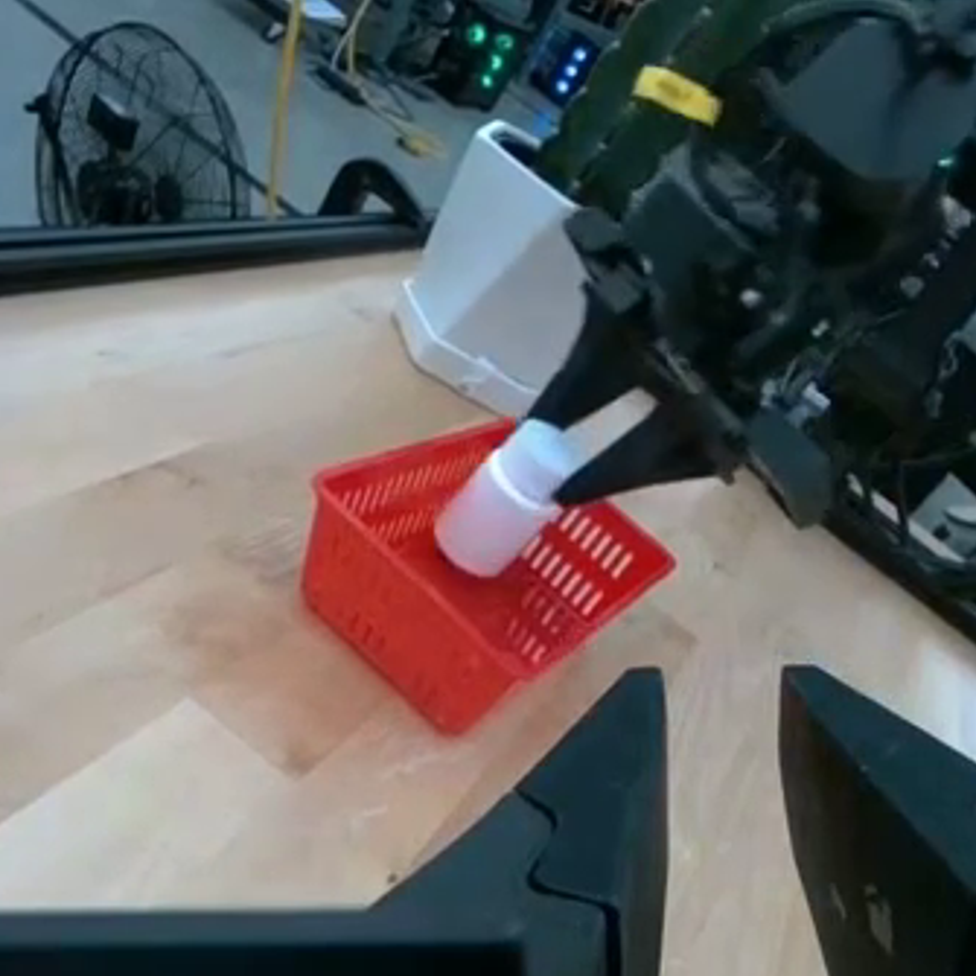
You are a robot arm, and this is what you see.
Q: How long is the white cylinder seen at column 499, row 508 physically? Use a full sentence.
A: Tip to tip, the white cylinder seen at column 499, row 508 measures about 8 cm.
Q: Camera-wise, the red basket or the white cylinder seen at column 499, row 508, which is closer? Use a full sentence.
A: In the depth comparison of the red basket and the white cylinder seen at column 499, row 508, the closer one is the red basket.
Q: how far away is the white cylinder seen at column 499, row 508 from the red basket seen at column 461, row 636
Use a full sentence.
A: The 3D distance between the red basket seen at column 461, row 636 and the white cylinder seen at column 499, row 508 comes to 9 cm.
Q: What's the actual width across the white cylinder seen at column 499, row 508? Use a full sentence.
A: The white cylinder seen at column 499, row 508 is roughly 4 cm across.
